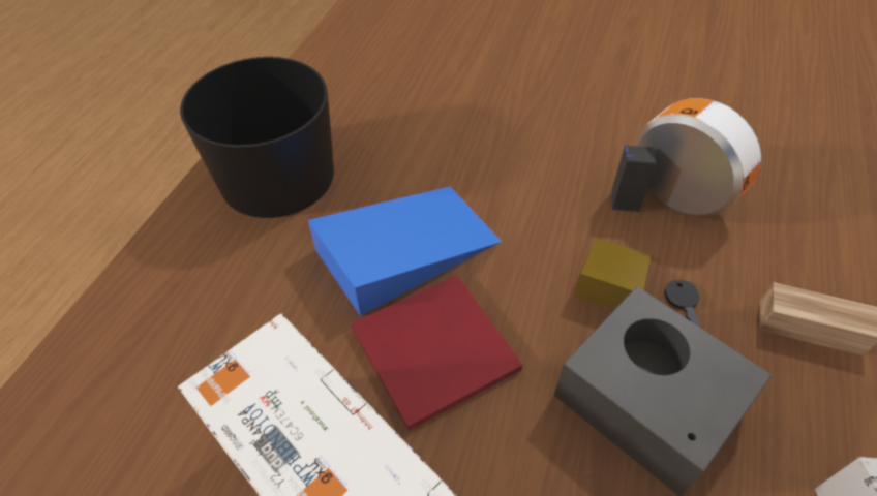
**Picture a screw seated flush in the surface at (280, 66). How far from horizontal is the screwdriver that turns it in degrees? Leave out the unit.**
4

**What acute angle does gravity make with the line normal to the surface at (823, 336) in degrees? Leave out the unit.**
90

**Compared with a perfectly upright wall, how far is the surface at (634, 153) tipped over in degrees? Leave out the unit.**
90

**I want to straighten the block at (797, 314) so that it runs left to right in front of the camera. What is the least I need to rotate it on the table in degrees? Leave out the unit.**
18

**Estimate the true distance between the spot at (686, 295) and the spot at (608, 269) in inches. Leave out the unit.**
2

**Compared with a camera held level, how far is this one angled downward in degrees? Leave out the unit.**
51

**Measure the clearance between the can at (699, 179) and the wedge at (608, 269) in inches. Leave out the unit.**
2

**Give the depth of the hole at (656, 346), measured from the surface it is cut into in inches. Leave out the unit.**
1

